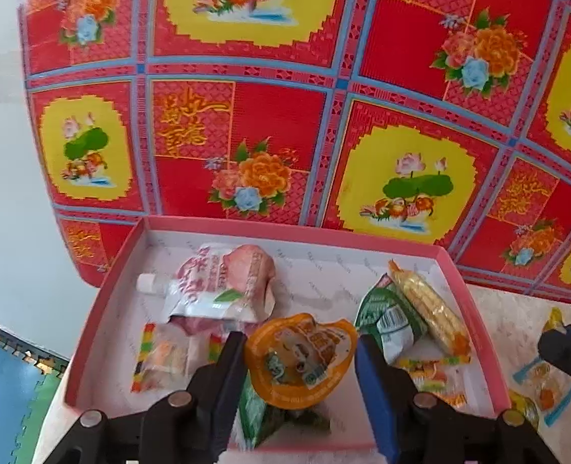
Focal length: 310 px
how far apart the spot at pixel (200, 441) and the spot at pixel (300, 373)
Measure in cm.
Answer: 5.2 cm
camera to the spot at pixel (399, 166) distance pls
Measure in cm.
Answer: 22.5 cm
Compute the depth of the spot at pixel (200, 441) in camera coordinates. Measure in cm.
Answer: 6.0 cm
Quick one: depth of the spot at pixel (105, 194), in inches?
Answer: 10.4 in
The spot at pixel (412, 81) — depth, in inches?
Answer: 7.2 in
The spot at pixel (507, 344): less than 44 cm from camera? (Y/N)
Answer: Y
